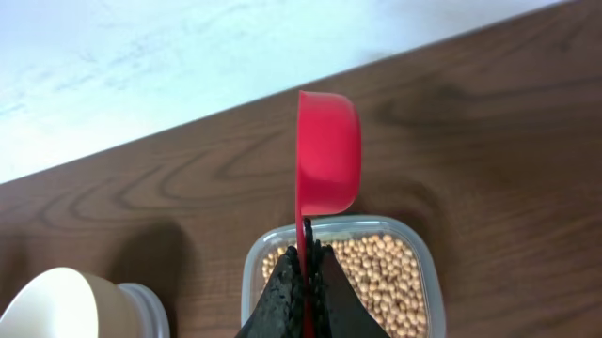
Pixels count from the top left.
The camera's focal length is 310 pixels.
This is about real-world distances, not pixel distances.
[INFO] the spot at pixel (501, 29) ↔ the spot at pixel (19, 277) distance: 31.5 inches.
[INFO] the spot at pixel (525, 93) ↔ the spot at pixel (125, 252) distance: 21.2 inches.
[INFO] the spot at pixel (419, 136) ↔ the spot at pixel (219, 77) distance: 10.2 inches.
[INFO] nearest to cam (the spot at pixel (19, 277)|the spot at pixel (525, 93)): The spot at pixel (525, 93).
